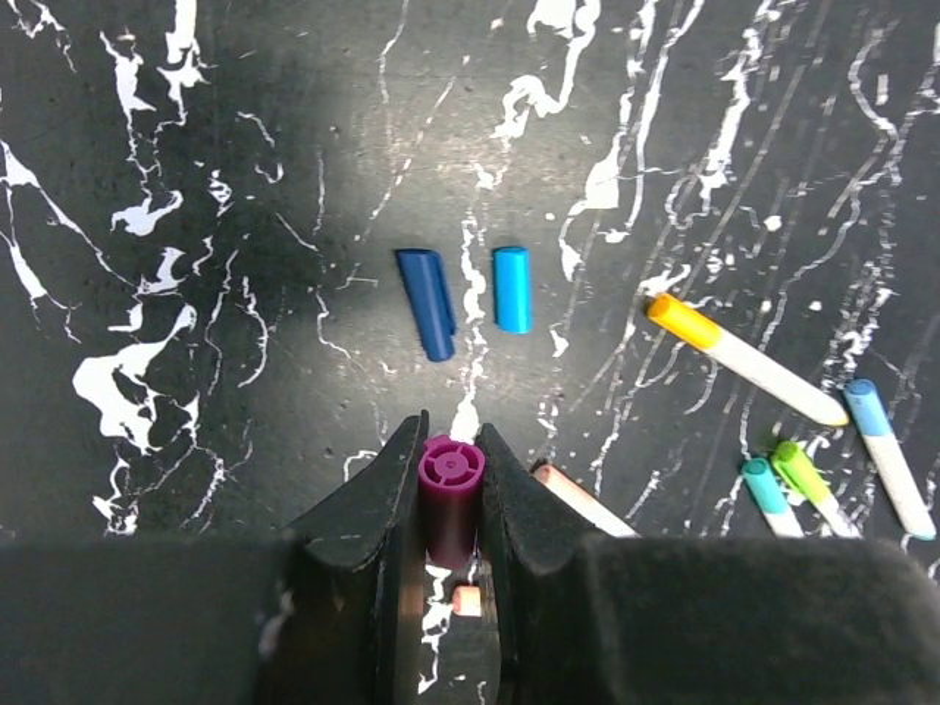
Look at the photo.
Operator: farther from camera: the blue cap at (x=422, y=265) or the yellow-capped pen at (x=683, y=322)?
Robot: the yellow-capped pen
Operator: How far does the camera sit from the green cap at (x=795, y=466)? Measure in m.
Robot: 0.273 m
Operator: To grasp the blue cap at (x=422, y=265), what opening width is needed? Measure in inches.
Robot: 0.6 in
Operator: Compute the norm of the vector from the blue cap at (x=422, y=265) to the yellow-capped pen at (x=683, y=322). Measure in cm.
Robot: 11.0 cm
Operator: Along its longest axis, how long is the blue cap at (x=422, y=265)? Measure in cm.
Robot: 4.1 cm
